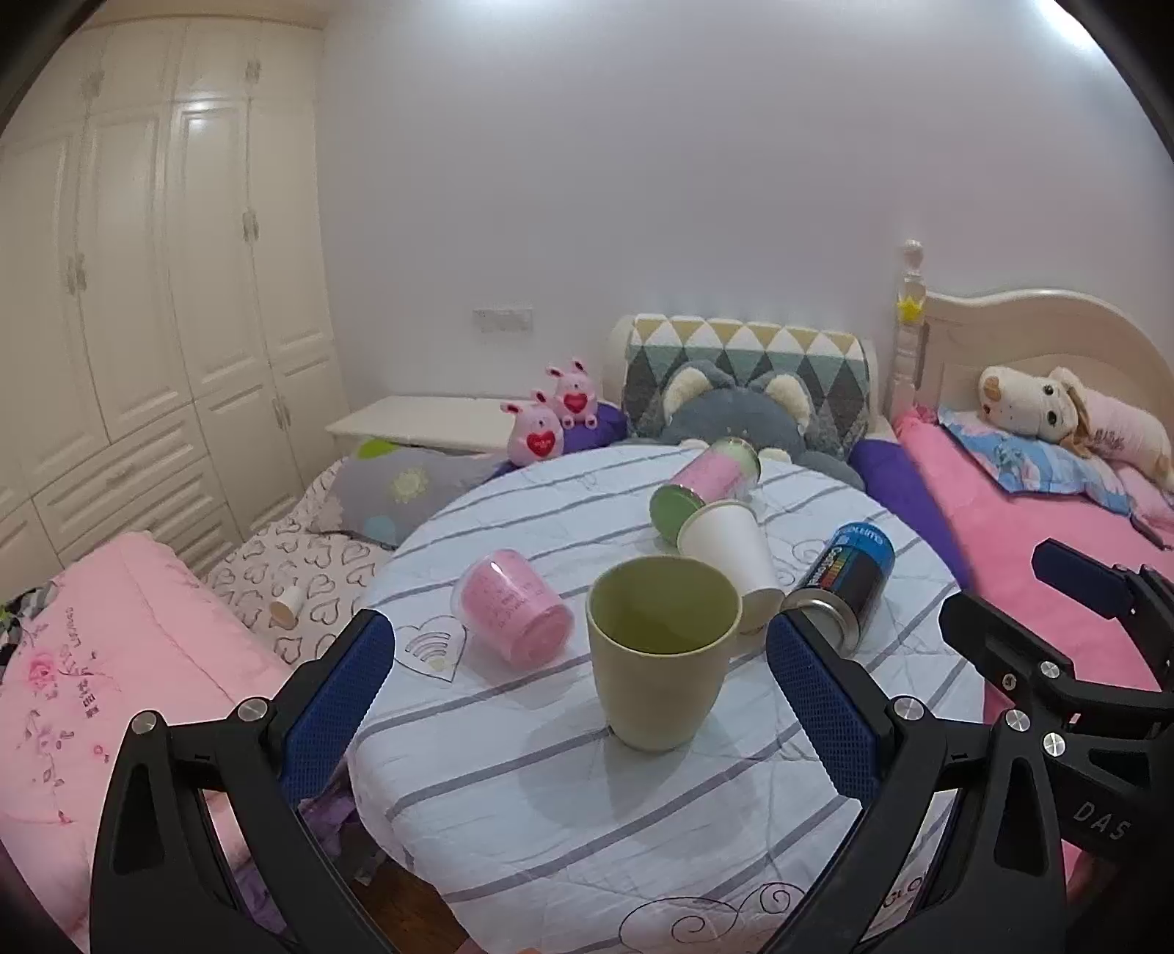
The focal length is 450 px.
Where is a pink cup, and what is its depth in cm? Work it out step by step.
Location: (503, 601)
Edge pixels: (470, 566), (555, 655)
Span in the image = √((555 - 470)² + (655 - 566)²) = 123 px
Physical span ≈ 8.4 cm
Depth = focal length × physical span / span in the image = 450 × 8.4 / 123 = 30.7 cm
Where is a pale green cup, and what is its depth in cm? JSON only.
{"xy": [662, 617], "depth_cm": 25.1}
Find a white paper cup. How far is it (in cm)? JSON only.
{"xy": [723, 534], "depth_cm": 32.5}
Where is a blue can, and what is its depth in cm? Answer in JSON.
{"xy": [837, 594], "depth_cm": 24.8}
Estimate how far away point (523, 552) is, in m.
0.41
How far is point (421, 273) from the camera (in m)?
1.48
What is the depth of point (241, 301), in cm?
128.6
